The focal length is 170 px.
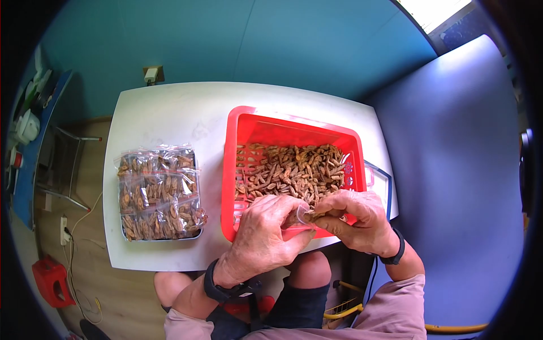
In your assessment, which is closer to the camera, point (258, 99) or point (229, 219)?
point (229, 219)

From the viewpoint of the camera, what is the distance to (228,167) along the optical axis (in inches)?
10.07

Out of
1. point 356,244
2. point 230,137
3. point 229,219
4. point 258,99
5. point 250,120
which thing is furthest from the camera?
point 258,99

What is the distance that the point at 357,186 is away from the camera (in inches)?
13.44

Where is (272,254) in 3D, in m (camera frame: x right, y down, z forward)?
(0.004, 0.096, 0.189)

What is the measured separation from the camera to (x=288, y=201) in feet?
0.701

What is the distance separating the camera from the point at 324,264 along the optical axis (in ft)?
1.258

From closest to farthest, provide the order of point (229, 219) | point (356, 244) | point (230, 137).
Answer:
1. point (356, 244)
2. point (229, 219)
3. point (230, 137)

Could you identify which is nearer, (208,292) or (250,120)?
(208,292)

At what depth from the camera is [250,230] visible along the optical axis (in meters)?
0.197

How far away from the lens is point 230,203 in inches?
9.76

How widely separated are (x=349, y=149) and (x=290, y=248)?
11.08 inches

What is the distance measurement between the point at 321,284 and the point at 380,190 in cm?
37.2

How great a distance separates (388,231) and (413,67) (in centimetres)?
67.9

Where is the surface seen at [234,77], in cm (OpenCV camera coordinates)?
(-12.9, -35.7, 57.3)

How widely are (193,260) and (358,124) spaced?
65.8 centimetres

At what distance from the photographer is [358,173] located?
1.135 feet

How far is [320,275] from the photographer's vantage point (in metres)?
0.364

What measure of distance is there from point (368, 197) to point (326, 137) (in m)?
0.215

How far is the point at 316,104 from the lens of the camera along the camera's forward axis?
51.5 centimetres

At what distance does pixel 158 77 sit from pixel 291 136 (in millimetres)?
557

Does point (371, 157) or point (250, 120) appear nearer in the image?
point (250, 120)

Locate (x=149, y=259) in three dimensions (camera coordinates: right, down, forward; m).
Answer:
(-0.271, 0.195, 0.289)
